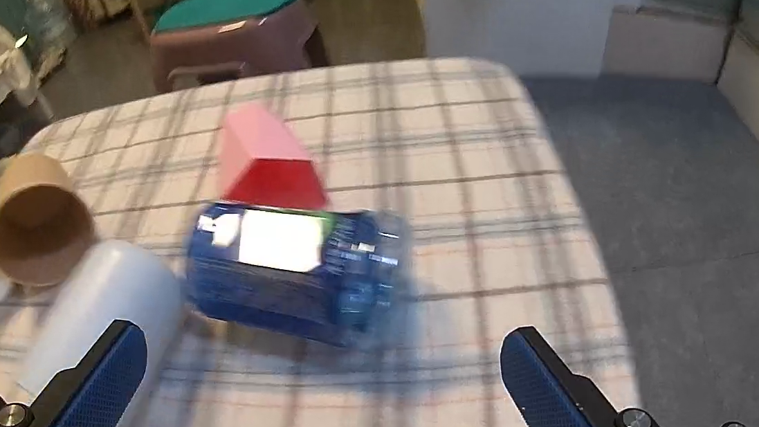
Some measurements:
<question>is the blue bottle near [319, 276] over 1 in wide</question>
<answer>yes</answer>
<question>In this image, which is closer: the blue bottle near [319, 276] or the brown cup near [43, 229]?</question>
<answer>the blue bottle</answer>
